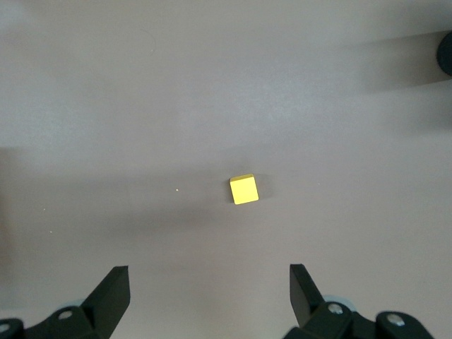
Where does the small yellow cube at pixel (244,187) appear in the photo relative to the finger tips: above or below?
above
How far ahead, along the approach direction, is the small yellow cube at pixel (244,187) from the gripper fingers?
38.8 cm
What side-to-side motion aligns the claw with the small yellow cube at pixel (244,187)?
right: 4.7 cm
